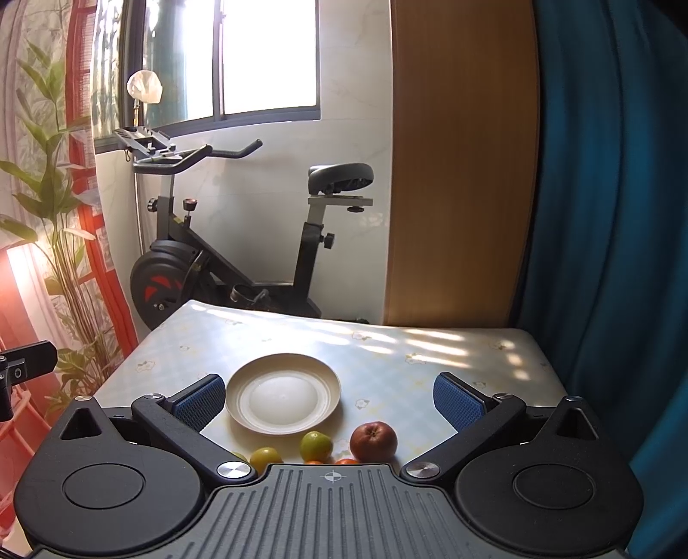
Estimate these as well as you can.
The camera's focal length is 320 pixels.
point (x=343, y=284) depth estimate - 143.3 cm
the black exercise bike at (x=216, y=264) → the green lime-like round fruit at (x=316, y=446) length - 90.1 cm
Euclidean distance the pale floral tablecloth-covered table at (x=387, y=357) to the dull red apple at (x=373, y=440) - 25.7 cm
camera range gap the black exercise bike at (x=216, y=264) over the green lime-like round fruit at (x=316, y=446) - 73.5 cm
point (x=121, y=279) z distance from camera - 127.1 cm
